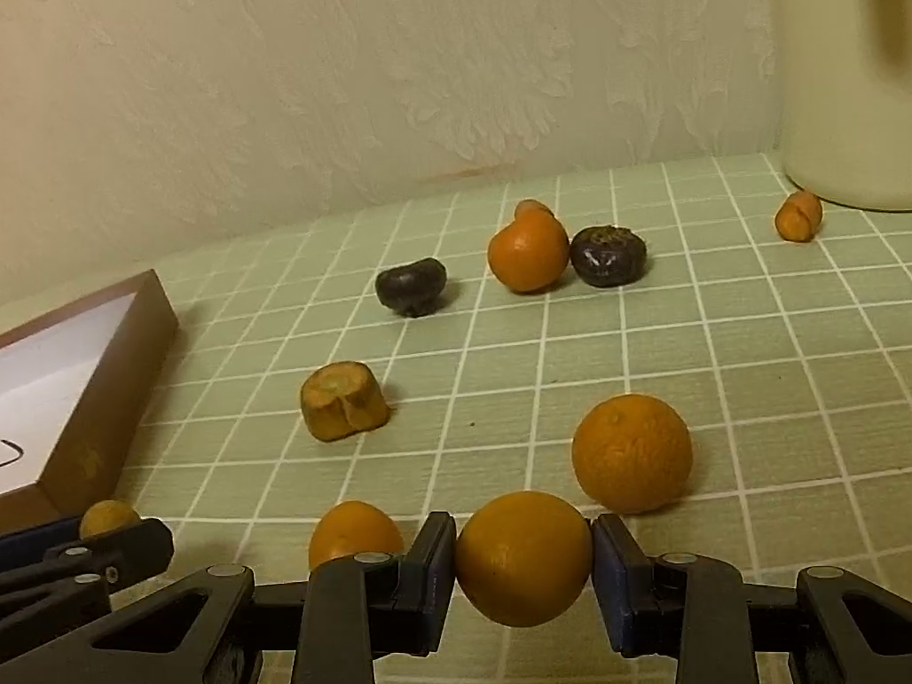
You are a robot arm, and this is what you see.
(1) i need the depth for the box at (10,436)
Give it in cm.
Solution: about 33.9 cm
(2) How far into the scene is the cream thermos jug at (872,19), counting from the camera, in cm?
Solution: about 27.6 cm
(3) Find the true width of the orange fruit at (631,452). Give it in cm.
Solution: about 3.8 cm
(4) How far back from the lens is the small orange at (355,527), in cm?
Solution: about 19.9 cm
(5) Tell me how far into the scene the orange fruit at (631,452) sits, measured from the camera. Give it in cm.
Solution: about 19.9 cm
